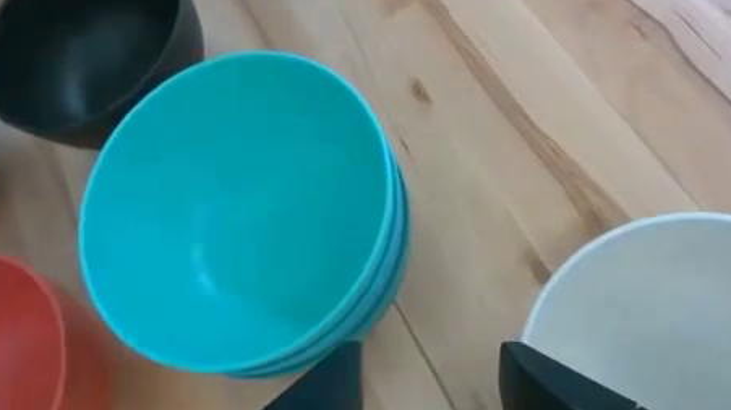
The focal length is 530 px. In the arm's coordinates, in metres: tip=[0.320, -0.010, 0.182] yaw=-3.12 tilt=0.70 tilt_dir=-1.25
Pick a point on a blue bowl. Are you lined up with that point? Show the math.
Blue bowl: at (381, 302)
Spot straight below the gripper: (499, 409)
Offset right in the picture: about -0.048 m
Offset up in the picture: about 0.047 m
Picture right, in the arm's axes = (cos(yaw), sin(yaw)) = (cos(-3.12), sin(-3.12)) = (-1.000, -0.022)
Picture up, in the arm's axes = (-sin(yaw), cos(yaw)) = (0.022, -1.000)
Move = offset right * picture right + offset up * picture up = -0.048 * (-1.000, -0.022) + 0.047 * (0.022, -1.000) = (0.049, -0.046) m
New position = tip + move = (0.320, -0.010) + (0.049, -0.046) = (0.369, -0.056) m
Distance to move = sqrt(0.049^2 + (-0.046)^2) = 0.067 m
Lined up (within 0.02 m)? 0.067 >= 0.02, so no
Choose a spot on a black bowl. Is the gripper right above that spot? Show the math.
Black bowl: at (89, 41)
Spot straight below the gripper: (499, 409)
Offset right in the picture: about -0.280 m
Offset up in the picture: about 0.265 m
Picture right, in the arm's axes = (cos(yaw), sin(yaw)) = (cos(-3.12), sin(-3.12)) = (-1.000, -0.022)
Picture up, in the arm's axes = (-sin(yaw), cos(yaw)) = (0.022, -1.000)
Move = offset right * picture right + offset up * picture up = -0.280 * (-1.000, -0.022) + 0.265 * (0.022, -1.000) = (0.286, -0.259) m
New position = tip + move = (0.320, -0.010) + (0.286, -0.259) = (0.606, -0.269) m
Distance to move = sqrt(0.286^2 + (-0.259)^2) = 0.386 m
Lined up (within 0.02 m)? 0.386 >= 0.02, so no
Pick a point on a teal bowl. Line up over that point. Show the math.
Teal bowl: at (240, 205)
Spot straight below the gripper: (499, 409)
Offset right in the picture: about -0.137 m
Offset up in the picture: about 0.113 m
Picture right, in the arm's axes = (cos(yaw), sin(yaw)) = (cos(-3.12), sin(-3.12)) = (-1.000, -0.022)
Picture up, in the arm's axes = (-sin(yaw), cos(yaw)) = (0.022, -1.000)
Move = offset right * picture right + offset up * picture up = -0.137 * (-1.000, -0.022) + 0.113 * (0.022, -1.000) = (0.139, -0.110) m
New position = tip + move = (0.320, -0.010) + (0.139, -0.110) = (0.459, -0.120) m
Distance to move = sqrt(0.139^2 + (-0.110)^2) = 0.177 m
Lined up already (within 0.02 m)? 0.177 >= 0.02, so no
